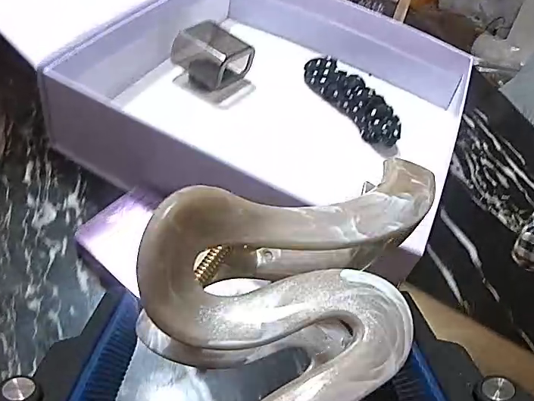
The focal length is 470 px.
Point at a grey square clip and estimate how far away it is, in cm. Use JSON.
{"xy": [214, 57], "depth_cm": 30.7}
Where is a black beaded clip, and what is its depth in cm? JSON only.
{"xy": [351, 102], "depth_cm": 32.9}
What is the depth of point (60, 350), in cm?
8.7
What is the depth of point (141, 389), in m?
0.186
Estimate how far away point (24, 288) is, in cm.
21.0
